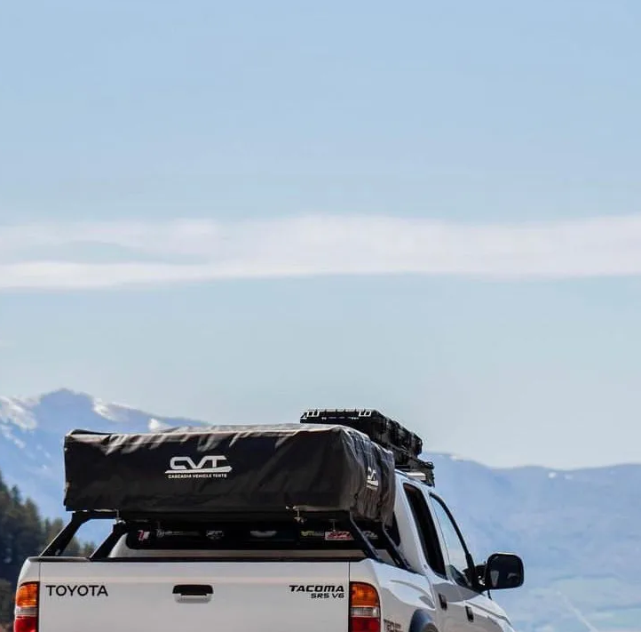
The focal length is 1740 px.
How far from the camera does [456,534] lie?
40.7ft

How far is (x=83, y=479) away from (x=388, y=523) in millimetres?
2043

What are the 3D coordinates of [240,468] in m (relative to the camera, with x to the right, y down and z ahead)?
(-0.45, 0.86, 9.77)

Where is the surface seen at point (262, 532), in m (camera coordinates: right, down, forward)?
(-0.36, 1.33, 10.66)

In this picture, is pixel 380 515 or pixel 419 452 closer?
pixel 380 515

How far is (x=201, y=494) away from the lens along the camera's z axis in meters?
9.79

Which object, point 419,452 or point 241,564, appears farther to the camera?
point 419,452

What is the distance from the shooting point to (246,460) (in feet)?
32.0

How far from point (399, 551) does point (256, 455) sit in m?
1.38

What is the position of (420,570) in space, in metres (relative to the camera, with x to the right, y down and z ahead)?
(0.62, 1.59, 10.85)

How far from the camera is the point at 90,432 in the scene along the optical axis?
1036 cm

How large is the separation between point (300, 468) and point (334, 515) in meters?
0.54

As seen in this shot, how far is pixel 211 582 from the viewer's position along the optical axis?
9.31 metres

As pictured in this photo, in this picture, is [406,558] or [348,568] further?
[406,558]

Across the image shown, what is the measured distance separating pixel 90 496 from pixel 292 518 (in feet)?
3.93

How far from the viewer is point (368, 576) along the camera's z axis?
9.21 metres

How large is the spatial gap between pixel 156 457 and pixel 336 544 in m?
1.26

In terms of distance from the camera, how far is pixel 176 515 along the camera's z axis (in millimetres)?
10199

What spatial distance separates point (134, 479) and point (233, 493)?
58 cm

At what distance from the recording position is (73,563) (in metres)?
9.42

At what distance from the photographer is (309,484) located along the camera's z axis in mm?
9641
